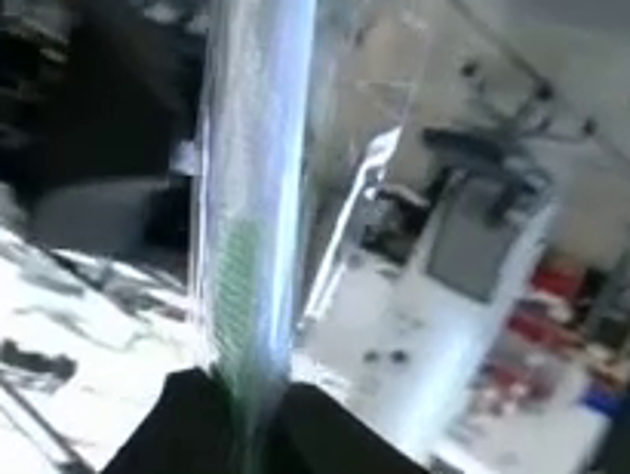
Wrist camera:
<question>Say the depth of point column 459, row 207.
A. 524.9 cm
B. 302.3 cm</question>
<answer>A</answer>
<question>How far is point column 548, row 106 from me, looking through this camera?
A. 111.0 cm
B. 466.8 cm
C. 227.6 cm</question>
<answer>B</answer>
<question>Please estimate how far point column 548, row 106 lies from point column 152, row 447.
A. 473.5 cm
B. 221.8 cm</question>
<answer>A</answer>
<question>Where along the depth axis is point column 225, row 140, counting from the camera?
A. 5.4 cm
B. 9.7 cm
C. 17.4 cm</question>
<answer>B</answer>
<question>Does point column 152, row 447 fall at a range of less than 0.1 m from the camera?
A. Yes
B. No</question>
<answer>A</answer>
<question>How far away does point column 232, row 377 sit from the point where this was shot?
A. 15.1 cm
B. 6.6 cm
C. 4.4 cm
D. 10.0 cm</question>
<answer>D</answer>
